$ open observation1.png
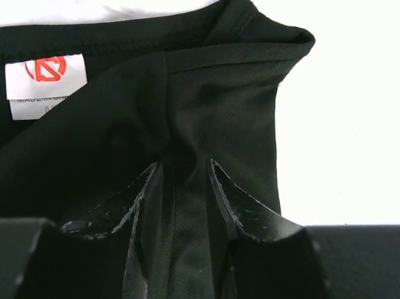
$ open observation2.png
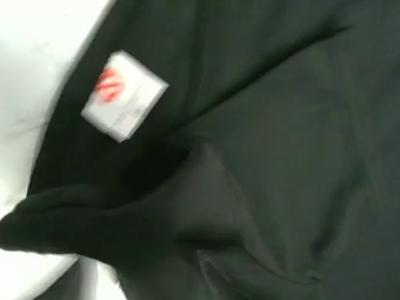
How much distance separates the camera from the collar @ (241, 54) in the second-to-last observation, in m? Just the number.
0.152
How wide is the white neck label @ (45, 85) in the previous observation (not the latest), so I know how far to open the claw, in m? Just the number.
0.022
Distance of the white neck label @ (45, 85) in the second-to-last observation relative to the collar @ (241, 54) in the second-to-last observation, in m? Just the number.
0.095
